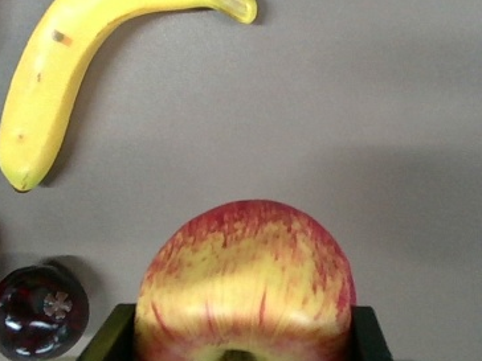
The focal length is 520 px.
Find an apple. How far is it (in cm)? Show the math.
Location: (246, 300)
Endpoints: (135, 328), (348, 334)
Apparent size = √((348 − 135)² + (334 − 328)²) = 213 px
Real size ≈ 5.7 cm
Distance = focal length × real size / apparent size = 520 × 5.7 / 213 = 13.9 cm
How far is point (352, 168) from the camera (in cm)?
32.7
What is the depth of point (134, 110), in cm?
33.1
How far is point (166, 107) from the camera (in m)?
0.329
